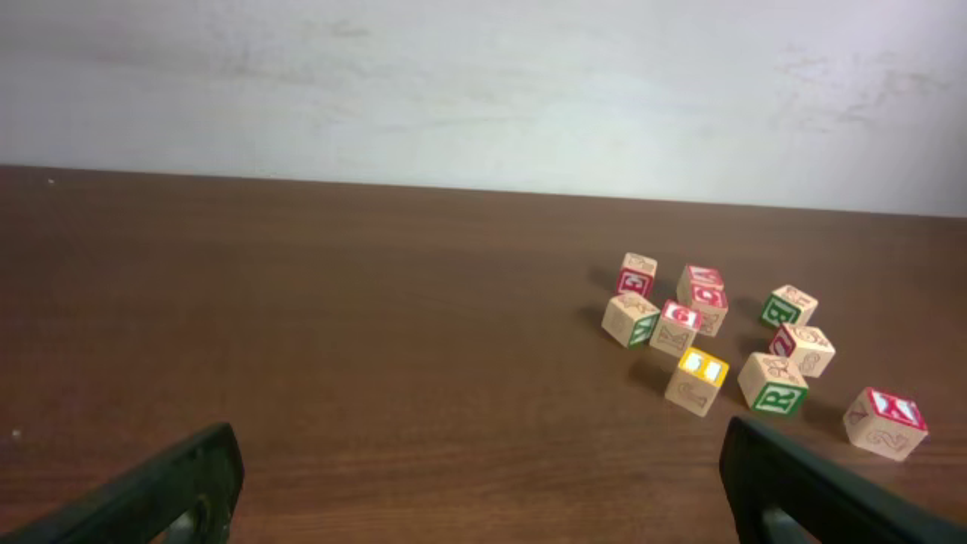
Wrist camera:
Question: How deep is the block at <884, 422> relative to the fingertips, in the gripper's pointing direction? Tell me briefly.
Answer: About 0.177 meters, forward only.

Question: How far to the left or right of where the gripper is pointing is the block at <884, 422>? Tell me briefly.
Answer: Should be 0.268 meters right.

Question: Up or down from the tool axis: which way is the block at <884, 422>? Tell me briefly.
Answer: It's down.

